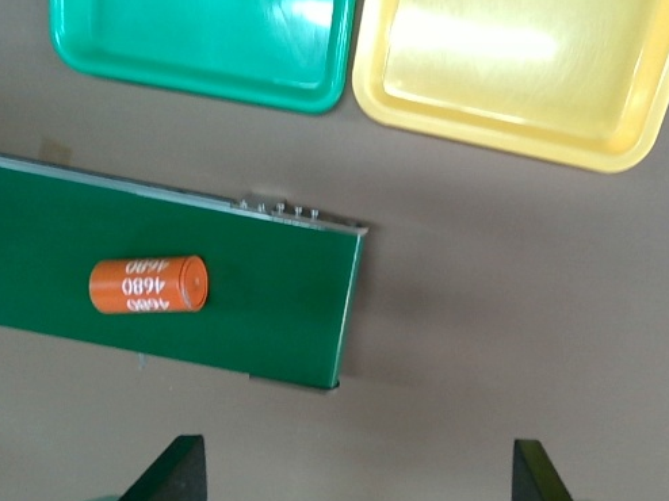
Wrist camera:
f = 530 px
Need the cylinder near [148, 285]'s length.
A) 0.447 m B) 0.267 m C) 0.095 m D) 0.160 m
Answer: C
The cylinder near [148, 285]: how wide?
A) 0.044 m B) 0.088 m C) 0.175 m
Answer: A
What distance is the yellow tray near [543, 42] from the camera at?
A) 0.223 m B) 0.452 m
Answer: B
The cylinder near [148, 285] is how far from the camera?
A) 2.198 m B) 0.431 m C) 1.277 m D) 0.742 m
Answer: B
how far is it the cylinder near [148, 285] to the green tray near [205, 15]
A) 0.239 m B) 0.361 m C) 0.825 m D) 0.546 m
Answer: A
